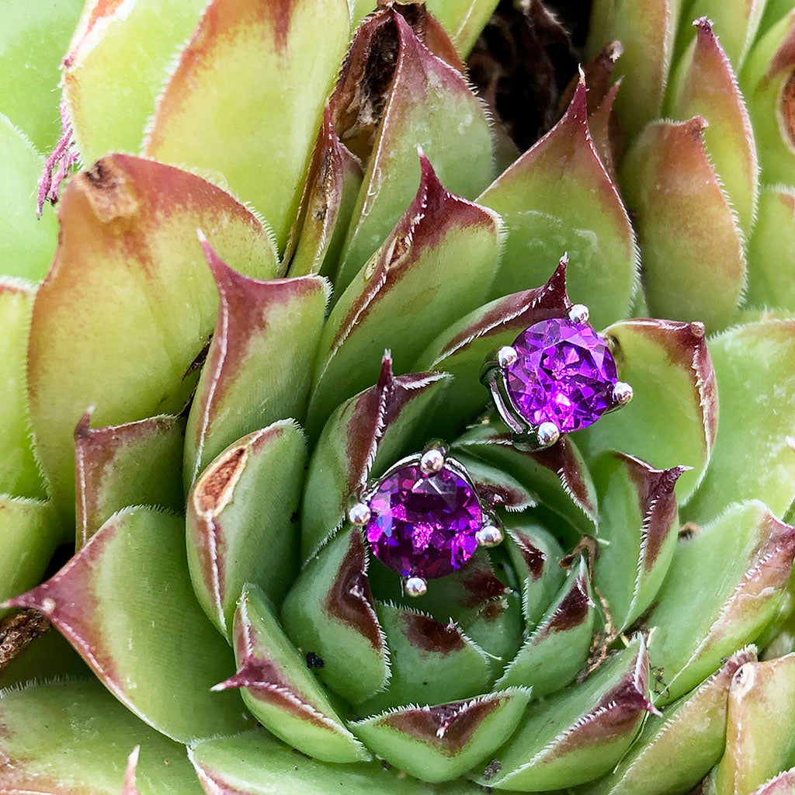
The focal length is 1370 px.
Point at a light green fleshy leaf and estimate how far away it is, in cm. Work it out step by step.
Position in the image: (130, 300)
Edges: (53, 498), (187, 173)
Size in pixels = √((187 - 53)² + (498 - 173)²) = 352 px
Real size ≈ 1.8 cm
Depth = focal length · real size / size in pixels = 1370 · 1.8 / 352 = 7.0 cm
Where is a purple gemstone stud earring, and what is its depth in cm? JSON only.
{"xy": [553, 380], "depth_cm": 7.4}
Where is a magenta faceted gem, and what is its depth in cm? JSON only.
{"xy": [424, 522], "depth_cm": 7.2}
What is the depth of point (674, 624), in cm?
7.7
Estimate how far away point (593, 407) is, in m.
0.076
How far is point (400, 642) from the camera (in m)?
0.073
